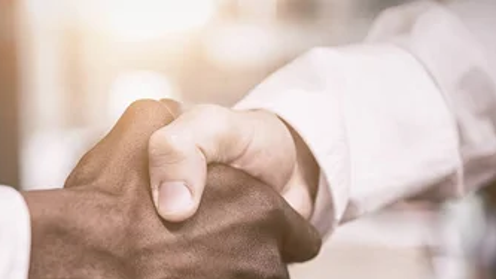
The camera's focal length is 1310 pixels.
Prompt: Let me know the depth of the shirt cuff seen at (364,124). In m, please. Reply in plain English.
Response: I'd estimate 0.663 m.

